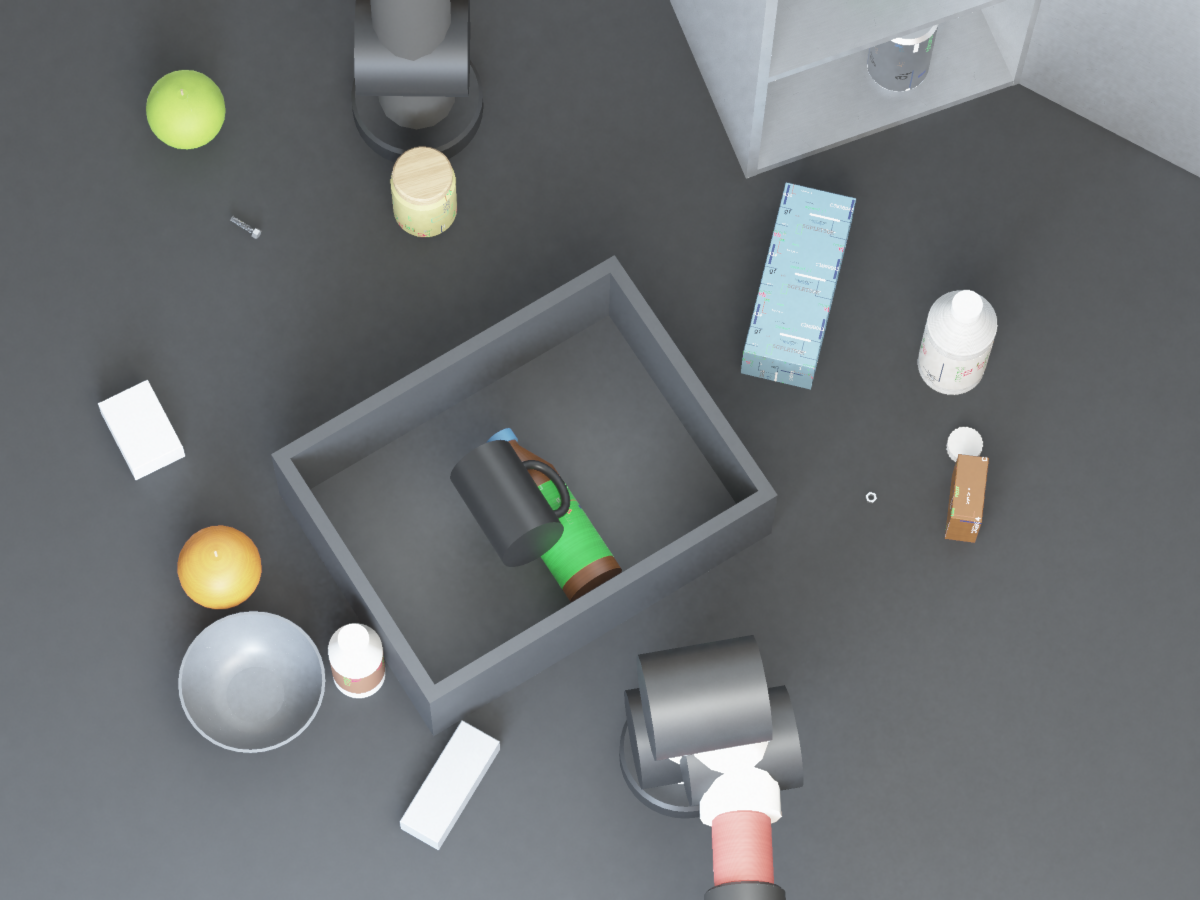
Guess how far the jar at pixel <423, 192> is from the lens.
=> 3.94 m
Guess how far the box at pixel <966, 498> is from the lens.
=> 3.86 m
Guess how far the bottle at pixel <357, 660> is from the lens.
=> 3.77 m
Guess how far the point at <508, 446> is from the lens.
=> 3.83 m
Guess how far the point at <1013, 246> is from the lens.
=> 4.03 m
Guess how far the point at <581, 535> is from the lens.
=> 3.85 m
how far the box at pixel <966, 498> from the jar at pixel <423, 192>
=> 0.63 m
